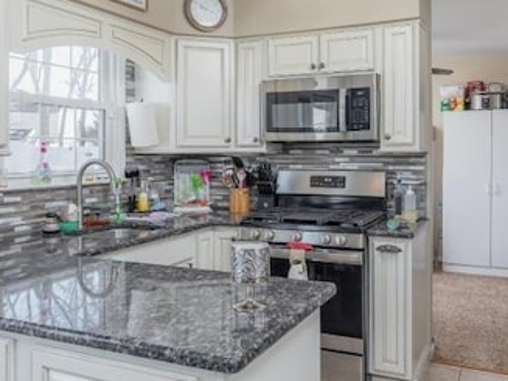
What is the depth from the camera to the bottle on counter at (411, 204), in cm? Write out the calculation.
Opposite edges: (410, 185), (409, 223)
True size parallel to the image plane ≈ 24.3 cm
Size in pixels = √((410 - 409)² + (223 - 185)²) = 38 px
Focal length ≈ 540 px
Depth = focal length × true size / size in pixels = 540 × 24.3 / 38 = 345.3 cm
